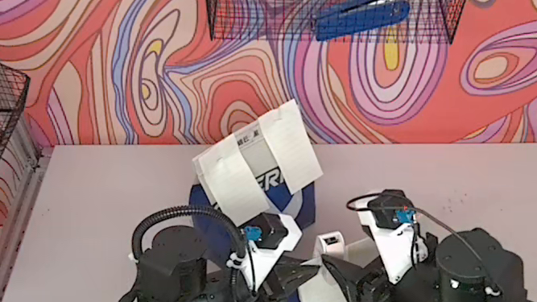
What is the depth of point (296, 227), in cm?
65.3
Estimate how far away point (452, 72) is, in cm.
113.4
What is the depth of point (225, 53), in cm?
109.6
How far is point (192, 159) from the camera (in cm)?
86.0
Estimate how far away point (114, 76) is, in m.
1.13
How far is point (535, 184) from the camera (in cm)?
119.9
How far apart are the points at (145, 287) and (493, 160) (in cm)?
88.5
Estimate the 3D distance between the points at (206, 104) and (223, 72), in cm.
8.5
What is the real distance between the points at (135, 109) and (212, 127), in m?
0.16
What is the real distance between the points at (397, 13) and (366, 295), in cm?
48.9
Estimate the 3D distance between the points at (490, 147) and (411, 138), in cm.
16.9
